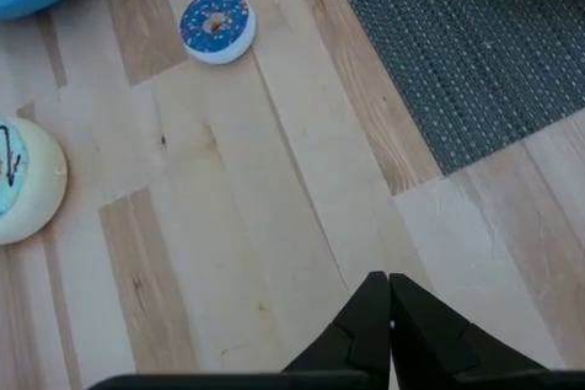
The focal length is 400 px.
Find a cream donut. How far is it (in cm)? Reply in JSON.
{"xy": [10, 161], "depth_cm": 24.2}
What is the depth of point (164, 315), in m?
0.24
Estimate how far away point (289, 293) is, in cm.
22.7
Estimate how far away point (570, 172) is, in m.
0.21
